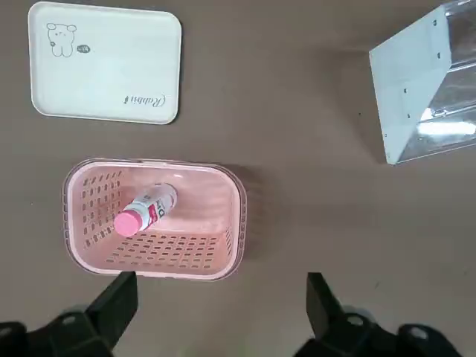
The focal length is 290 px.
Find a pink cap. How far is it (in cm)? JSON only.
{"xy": [128, 222], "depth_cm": 43.6}
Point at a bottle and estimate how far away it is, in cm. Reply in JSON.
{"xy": [158, 201], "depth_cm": 52.0}
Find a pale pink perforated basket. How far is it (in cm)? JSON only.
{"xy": [197, 242], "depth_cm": 61.4}
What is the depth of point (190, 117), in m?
0.614
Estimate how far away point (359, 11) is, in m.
0.579
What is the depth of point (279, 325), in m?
0.691
